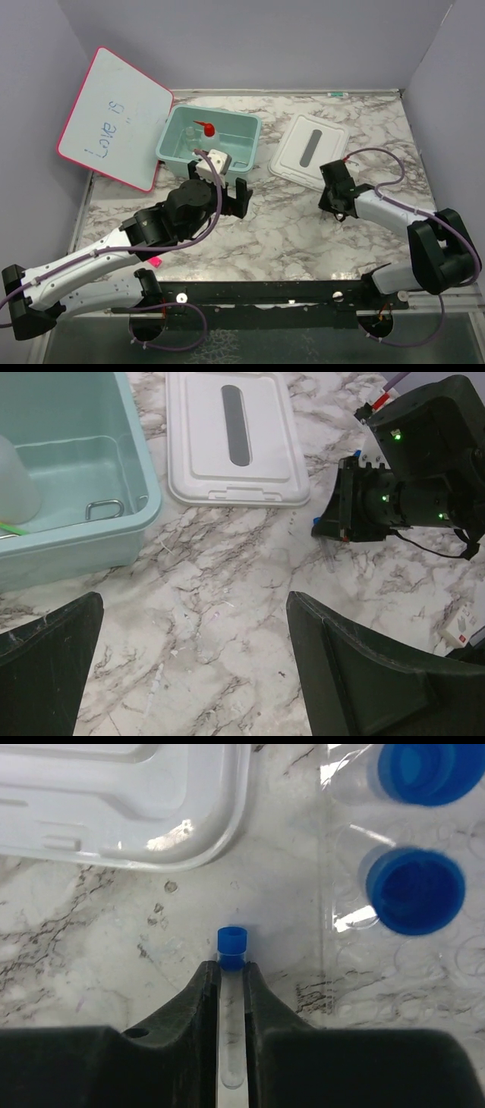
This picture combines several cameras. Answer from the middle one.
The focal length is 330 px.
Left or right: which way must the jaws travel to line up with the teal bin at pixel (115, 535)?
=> left
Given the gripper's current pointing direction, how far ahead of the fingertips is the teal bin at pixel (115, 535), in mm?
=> 114
